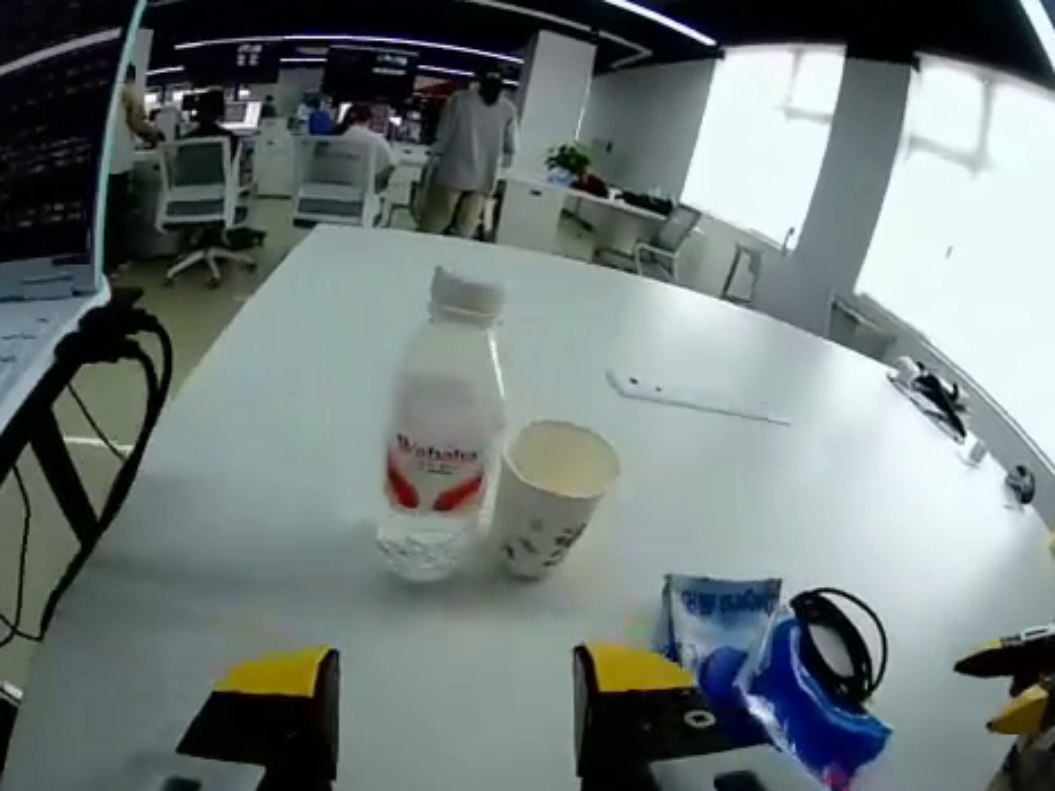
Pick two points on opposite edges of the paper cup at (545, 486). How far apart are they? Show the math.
True size ≈ 9.3 cm
Edges: (500, 557), (584, 428)
Size in the image = √((584 − 500)² + (557 − 428)²) = 154 px
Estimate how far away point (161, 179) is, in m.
1.942
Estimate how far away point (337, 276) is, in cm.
65.2
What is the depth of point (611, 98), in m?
4.899
